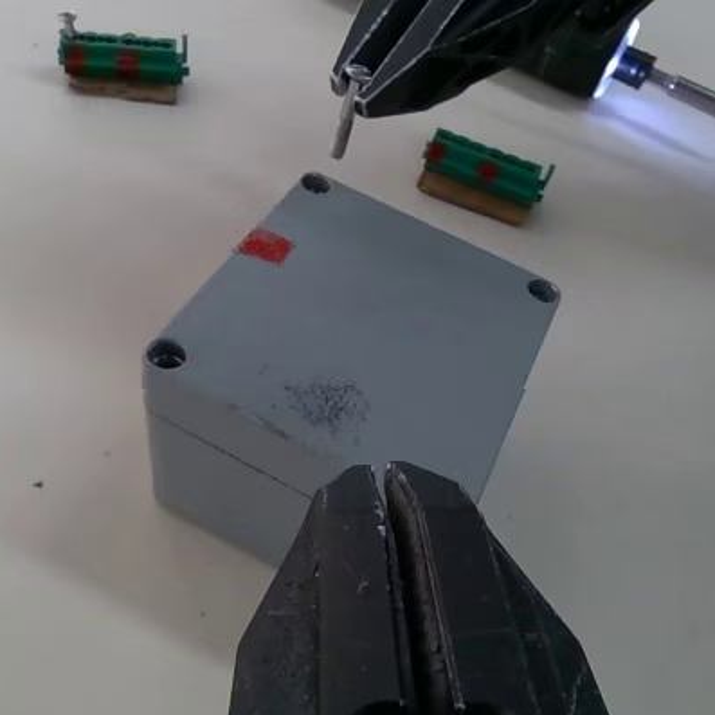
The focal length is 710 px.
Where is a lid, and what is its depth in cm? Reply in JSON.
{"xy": [357, 332], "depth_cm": 15.4}
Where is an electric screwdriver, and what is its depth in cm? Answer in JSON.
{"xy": [667, 87], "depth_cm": 32.8}
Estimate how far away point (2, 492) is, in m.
0.182
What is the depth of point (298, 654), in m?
0.064
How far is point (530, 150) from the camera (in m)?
0.308
